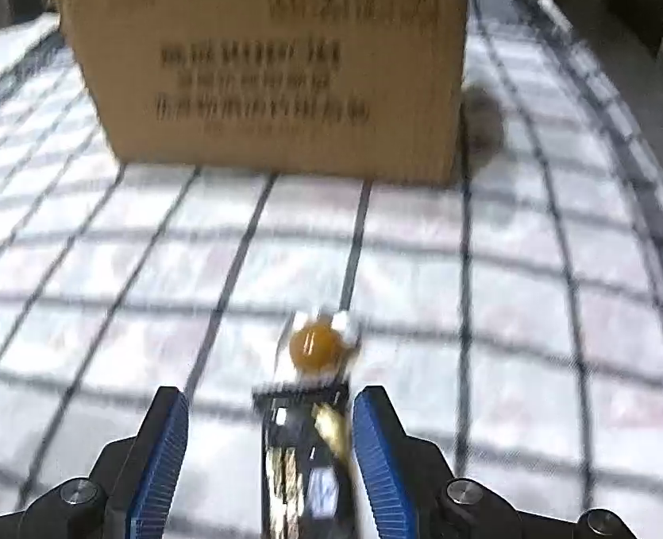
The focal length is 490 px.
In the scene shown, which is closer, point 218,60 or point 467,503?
point 467,503

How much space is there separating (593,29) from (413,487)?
302.0 centimetres

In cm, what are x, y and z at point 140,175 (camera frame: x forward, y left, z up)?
(31.9, 13.3, 6.6)

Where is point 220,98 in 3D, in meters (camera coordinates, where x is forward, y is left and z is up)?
(0.266, 0.063, 0.099)

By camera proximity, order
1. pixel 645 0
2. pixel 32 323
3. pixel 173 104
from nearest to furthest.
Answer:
1. pixel 32 323
2. pixel 173 104
3. pixel 645 0

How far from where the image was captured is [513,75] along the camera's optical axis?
1.289 feet

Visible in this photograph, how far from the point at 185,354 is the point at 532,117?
0.991ft

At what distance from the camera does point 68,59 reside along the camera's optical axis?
0.500 m

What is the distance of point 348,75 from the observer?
0.240m

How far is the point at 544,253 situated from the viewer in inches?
10.05

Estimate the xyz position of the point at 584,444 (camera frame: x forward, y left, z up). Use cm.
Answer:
(18.3, -11.2, -7.5)

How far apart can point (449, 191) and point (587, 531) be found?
242mm

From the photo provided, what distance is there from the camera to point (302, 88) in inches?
9.93

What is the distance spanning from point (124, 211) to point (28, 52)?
48.3cm

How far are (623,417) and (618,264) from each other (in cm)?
9.5

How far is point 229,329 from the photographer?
0.233 m

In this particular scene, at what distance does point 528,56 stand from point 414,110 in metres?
0.261

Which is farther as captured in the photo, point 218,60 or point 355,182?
point 355,182

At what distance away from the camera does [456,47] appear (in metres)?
0.217

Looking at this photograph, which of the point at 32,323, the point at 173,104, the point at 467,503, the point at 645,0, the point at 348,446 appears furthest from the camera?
the point at 645,0

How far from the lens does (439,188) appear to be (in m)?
0.293

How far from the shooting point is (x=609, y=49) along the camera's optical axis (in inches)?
82.52

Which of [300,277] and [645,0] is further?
[645,0]
